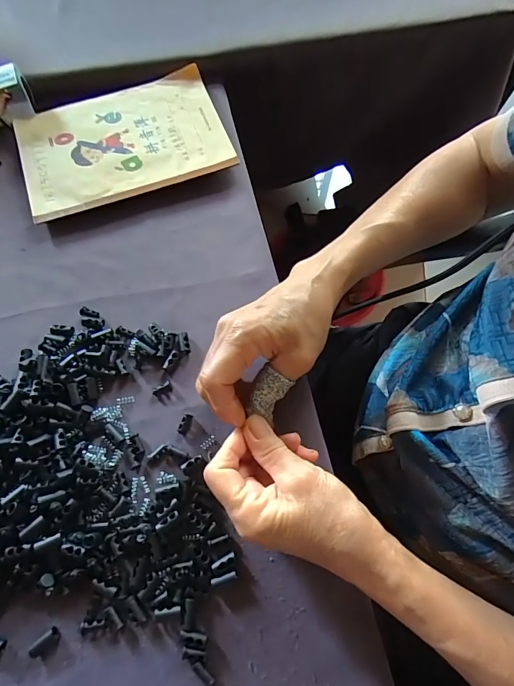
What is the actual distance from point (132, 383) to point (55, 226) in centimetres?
18.4

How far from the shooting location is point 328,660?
23.0 centimetres

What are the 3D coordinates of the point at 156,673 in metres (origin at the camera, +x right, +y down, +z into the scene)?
(-0.066, 0.215, 0.223)

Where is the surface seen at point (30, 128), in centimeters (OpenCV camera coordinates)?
(-24.4, -22.8, 39.4)

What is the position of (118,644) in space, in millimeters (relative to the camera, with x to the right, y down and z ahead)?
(-93, 201, 228)

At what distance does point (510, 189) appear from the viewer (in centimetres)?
32.1

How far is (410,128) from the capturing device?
615 millimetres

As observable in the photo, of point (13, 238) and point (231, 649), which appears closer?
point (231, 649)

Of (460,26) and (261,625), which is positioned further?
(460,26)

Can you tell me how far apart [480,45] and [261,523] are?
0.63 meters

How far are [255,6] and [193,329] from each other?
69.0cm

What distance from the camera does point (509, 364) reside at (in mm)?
229

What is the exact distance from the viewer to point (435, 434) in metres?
0.28

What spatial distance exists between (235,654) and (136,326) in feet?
0.83

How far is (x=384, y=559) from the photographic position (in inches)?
7.90

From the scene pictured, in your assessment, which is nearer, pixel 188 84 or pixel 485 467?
pixel 485 467

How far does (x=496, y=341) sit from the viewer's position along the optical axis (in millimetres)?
239

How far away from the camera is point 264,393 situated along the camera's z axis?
25.0cm

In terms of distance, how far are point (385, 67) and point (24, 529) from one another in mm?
642

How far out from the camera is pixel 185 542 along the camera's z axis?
9.92 inches

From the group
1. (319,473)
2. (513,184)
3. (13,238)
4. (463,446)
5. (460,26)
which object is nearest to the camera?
(319,473)

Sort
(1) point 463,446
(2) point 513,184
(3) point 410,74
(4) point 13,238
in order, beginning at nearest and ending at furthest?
1. (1) point 463,446
2. (2) point 513,184
3. (4) point 13,238
4. (3) point 410,74

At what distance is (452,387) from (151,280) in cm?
26.8
